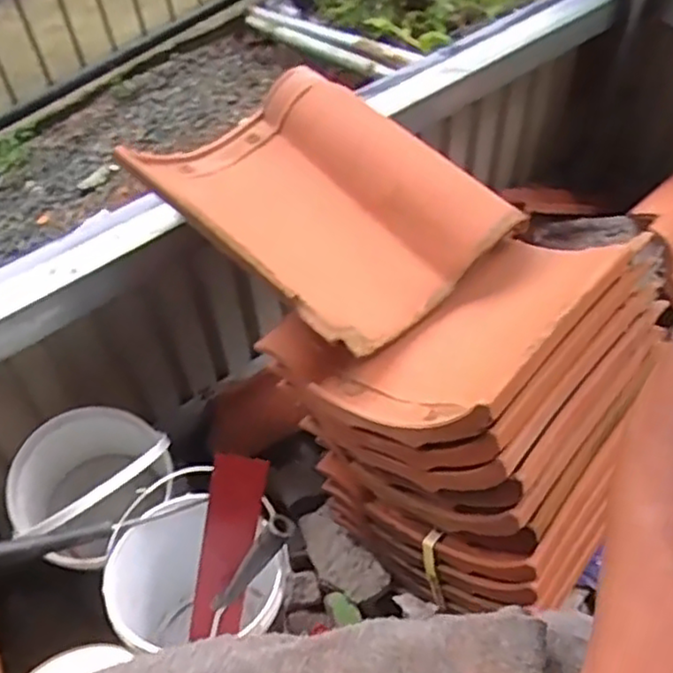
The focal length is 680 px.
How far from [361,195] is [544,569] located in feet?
1.407

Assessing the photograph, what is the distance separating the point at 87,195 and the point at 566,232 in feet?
4.139

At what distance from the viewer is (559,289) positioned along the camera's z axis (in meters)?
0.717

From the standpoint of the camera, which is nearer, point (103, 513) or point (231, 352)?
point (103, 513)

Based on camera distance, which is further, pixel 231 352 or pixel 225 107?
pixel 225 107

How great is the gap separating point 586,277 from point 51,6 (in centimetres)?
180.4

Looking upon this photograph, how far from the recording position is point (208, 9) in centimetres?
229.9

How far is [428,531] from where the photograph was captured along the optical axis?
69.4cm

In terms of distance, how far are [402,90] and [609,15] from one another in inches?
13.49

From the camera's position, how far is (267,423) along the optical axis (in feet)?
3.133

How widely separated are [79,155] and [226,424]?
1335 mm

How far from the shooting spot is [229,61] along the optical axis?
2206mm

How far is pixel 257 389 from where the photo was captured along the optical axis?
94.3 centimetres

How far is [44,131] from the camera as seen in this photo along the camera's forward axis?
2.013 m

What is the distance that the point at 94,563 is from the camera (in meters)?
0.693

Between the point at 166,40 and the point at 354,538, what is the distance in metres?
1.919

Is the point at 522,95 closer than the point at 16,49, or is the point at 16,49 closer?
the point at 522,95

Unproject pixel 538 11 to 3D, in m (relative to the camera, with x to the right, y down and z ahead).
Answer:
(0.282, -0.454, 1.002)

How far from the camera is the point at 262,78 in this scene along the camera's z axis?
2116 mm

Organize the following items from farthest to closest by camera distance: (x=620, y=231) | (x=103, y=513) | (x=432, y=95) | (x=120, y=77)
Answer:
1. (x=120, y=77)
2. (x=620, y=231)
3. (x=432, y=95)
4. (x=103, y=513)

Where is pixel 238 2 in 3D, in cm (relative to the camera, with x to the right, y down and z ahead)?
(-32.9, -110.8, 232.9)

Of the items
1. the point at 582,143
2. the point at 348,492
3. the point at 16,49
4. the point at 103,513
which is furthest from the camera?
the point at 16,49

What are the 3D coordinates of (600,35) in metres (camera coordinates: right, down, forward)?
(0.398, -0.454, 1.084)
